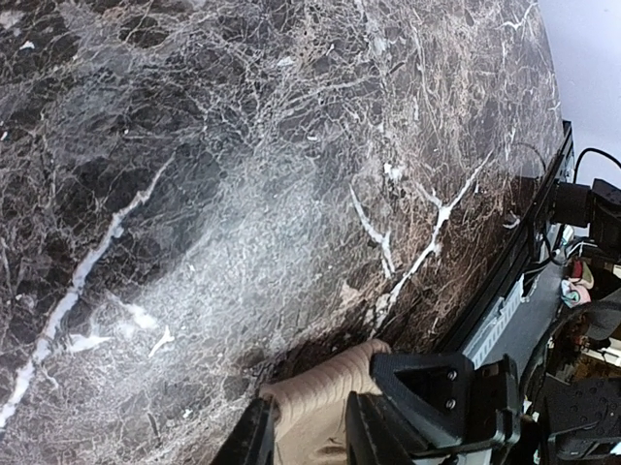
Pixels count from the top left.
> Measure the spot at pixel x=221, y=101 to the spot at pixel x=100, y=247, straight line. [centimeters]
7.9
> Does the spot at pixel x=521, y=334 fall at a range of less than 95 centimetres from the camera? Reply YES or NO.
YES
> Which one is more in the foreground, the spot at pixel x=364, y=330 or the spot at pixel x=215, y=51?
spot at pixel x=215, y=51
